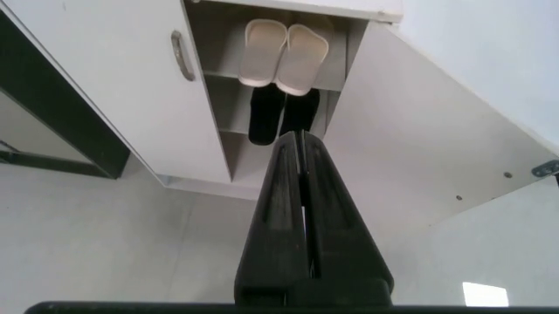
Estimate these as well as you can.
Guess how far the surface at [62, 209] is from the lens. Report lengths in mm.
Approx. 1095 millimetres.
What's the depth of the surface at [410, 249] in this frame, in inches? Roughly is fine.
Approx. 40 inches.
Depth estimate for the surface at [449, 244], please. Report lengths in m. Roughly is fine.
Approx. 1.03 metres.
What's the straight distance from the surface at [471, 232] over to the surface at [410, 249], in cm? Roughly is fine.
Approx. 24 centimetres.
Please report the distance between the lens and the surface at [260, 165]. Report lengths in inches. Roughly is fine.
Approx. 40 inches.
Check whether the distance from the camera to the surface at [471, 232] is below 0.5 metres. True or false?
False.
